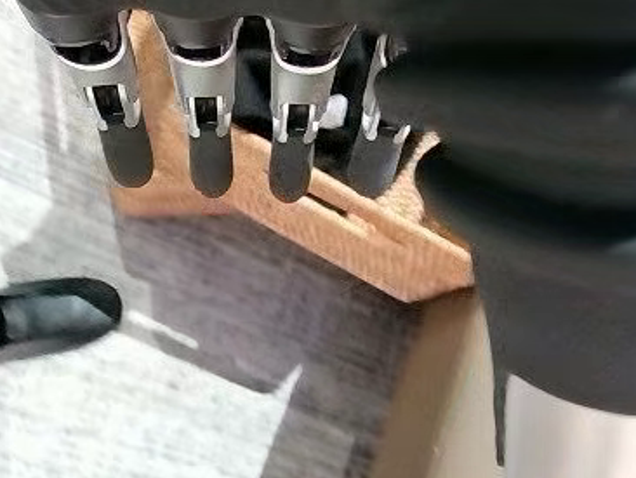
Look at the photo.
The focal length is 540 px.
pixel <549, 402> camera range	7cm
pixel <261, 339> range from camera	58cm
which farther pixel <591, 400> vs pixel <367, 318>	pixel <367, 318>
pixel <145, 339> distance from viewpoint	52cm
distance from pixel <261, 339> to pixel <591, 400>	53cm
range pixel <367, 318> to pixel <369, 245>	23cm
